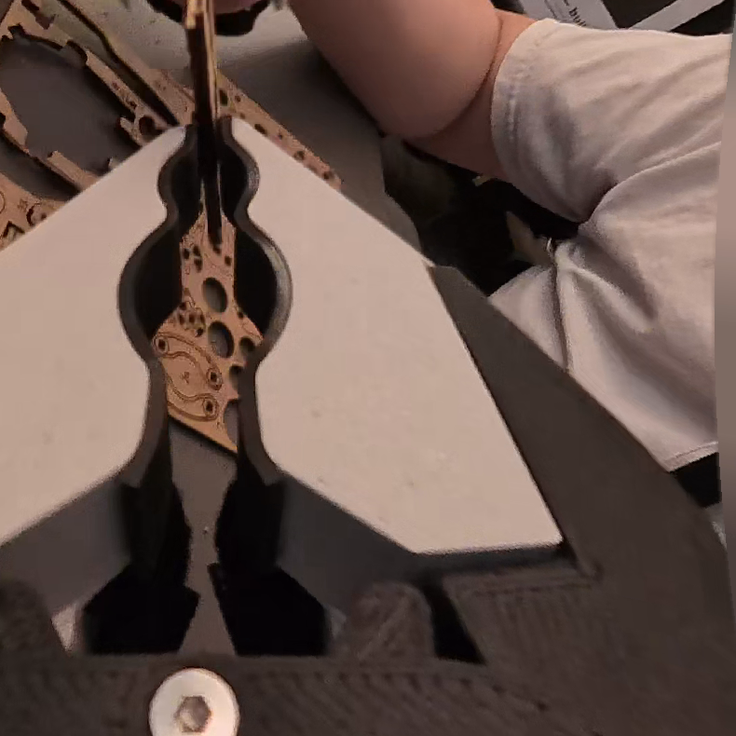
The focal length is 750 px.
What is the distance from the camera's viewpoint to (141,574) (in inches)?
8.14

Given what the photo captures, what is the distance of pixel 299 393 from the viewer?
81 millimetres

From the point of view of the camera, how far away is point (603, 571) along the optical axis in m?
0.073

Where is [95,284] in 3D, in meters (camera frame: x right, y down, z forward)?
(-0.034, -0.010, 0.089)

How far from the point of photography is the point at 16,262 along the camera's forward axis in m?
0.090

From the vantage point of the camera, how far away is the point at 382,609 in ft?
0.217

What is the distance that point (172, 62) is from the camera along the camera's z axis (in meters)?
0.286

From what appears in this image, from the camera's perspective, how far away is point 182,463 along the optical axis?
23.2cm

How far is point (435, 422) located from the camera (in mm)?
81

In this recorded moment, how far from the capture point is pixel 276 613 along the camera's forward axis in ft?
0.776
